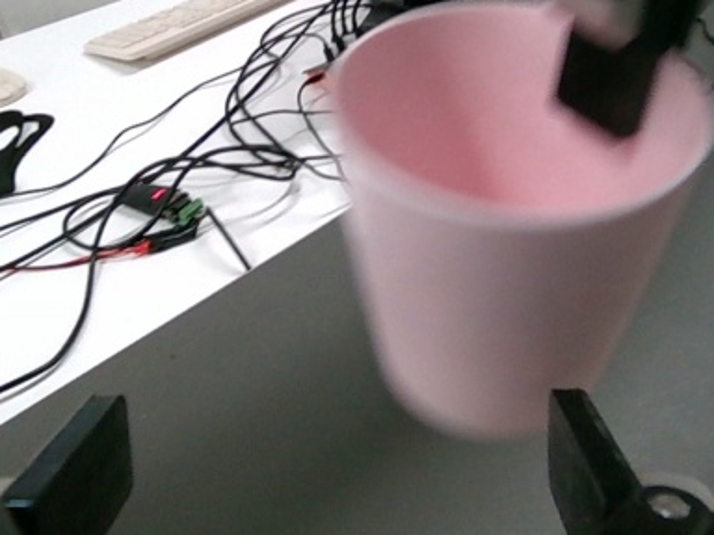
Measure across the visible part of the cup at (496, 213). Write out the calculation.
Real span ≈ 9.2 cm
Edges: (340, 138), (645, 285)
Apparent span = √((645 - 340)² + (285 - 138)²) = 339 px
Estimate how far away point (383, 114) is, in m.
0.228
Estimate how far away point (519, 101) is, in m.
0.239
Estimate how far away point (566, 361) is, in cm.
20.6
